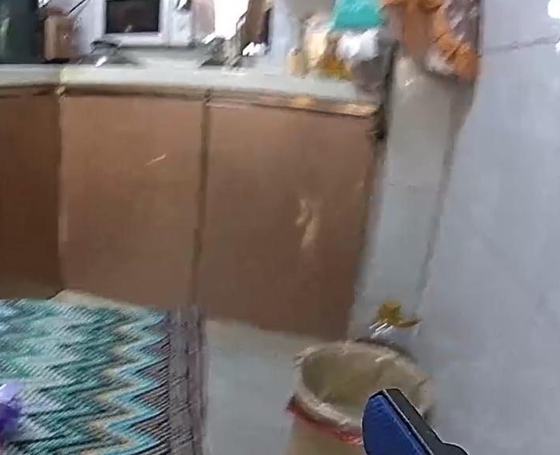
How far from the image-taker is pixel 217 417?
112.3 centimetres

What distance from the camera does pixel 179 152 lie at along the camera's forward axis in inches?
50.91

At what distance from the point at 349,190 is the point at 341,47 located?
1.299 feet

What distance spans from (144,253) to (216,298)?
0.25 meters

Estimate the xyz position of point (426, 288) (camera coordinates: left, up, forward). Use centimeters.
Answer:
(-34.2, -13.2, 107.8)

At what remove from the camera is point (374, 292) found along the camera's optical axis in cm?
115.8

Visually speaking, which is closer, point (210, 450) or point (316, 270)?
point (210, 450)

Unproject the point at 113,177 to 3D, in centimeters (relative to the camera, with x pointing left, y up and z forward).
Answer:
(47.3, 14.8, 133.1)

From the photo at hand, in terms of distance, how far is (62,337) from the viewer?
535 mm

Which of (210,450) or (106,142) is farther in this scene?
(106,142)

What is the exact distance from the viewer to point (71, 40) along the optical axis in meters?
1.61

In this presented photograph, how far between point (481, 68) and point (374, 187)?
50.1 centimetres

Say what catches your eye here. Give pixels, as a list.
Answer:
- tan bin (350, 405)

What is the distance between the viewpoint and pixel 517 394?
509 mm

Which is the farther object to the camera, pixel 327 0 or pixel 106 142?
pixel 327 0

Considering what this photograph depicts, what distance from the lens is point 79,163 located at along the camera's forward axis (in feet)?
4.37

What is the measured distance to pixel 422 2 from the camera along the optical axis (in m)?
0.89

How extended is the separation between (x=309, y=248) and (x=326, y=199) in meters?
0.14
